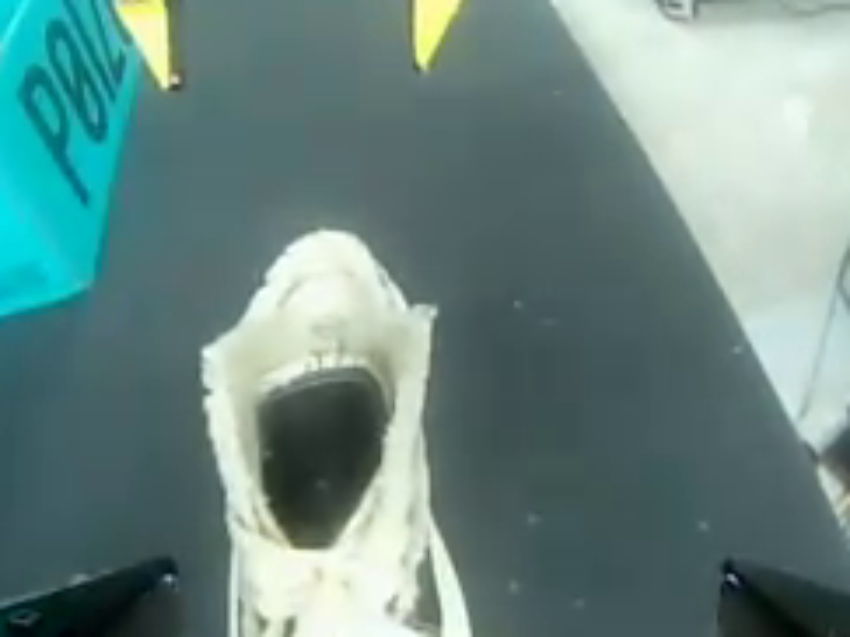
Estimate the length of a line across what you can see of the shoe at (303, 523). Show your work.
Real size ≈ 7.2 cm
Edges: (230, 532), (431, 509)
Size in the image = √((431 − 230)² + (532 − 509)²) = 202 px
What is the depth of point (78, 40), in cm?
46.0
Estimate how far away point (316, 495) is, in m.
0.27
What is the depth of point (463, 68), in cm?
52.9
